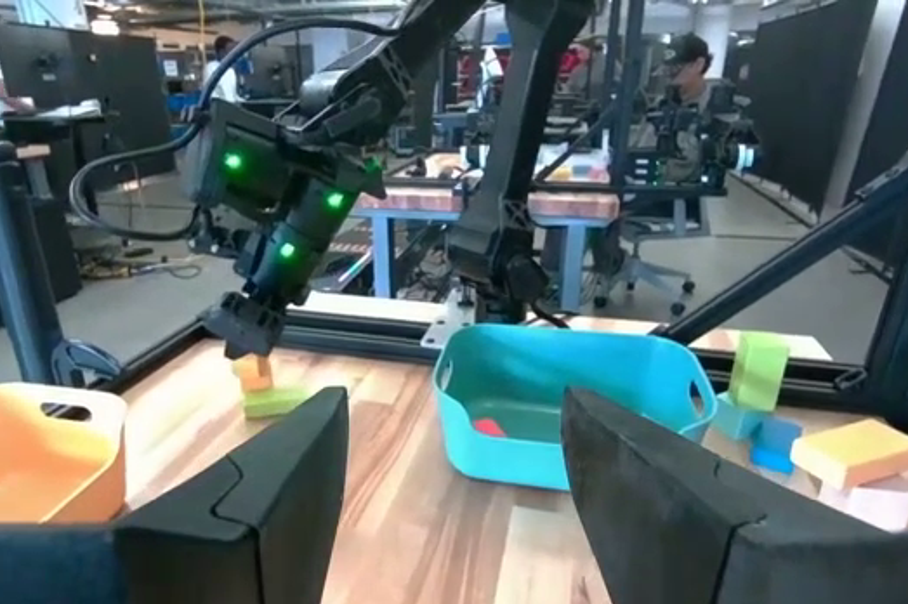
Move the jaws to point at the orange block at pixel [855, 453]: how far each way? In inches, please. Use signs: + is right and up. -> (9, -5)
What distance along the pointing axis separates the jaws from the orange block at pixel [855, 453]? In inches, please. -> 6
